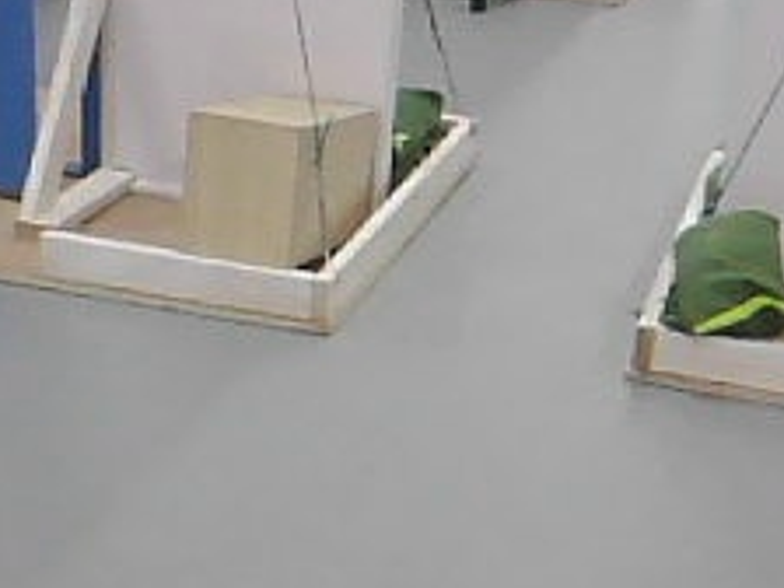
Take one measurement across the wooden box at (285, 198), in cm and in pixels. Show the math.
Physical size ≈ 28.9 cm
Edges: (285, 99), (285, 264)
Size in the image = 264 − 99 = 165 px
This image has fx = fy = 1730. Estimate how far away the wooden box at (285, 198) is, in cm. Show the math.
Depth = focal length × physical size / size in the image = 1730 × 28.9 / 165 = 303.0 cm
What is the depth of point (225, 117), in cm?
291.7
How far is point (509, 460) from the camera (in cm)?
252.9
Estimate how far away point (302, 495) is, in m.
2.378
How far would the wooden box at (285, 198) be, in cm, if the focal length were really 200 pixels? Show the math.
Depth = focal length × physical size / size in the image = 200 × 28.9 / 165 = 35.0 cm
